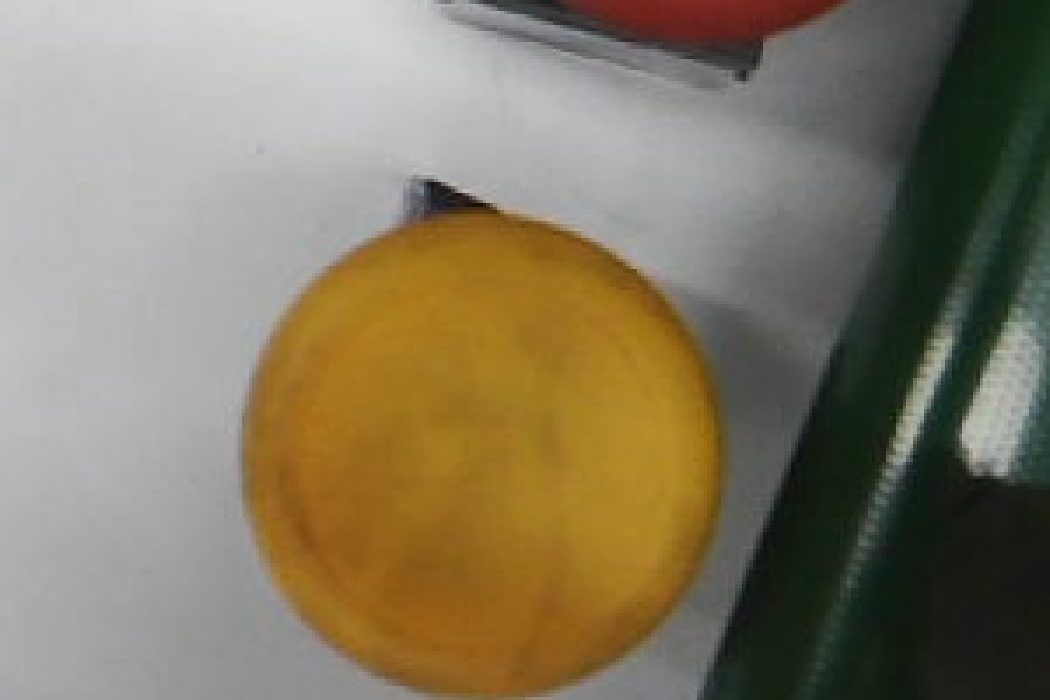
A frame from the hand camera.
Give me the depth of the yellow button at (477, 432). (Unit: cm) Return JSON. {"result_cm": 13.3}
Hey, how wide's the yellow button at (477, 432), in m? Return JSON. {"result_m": 0.037}
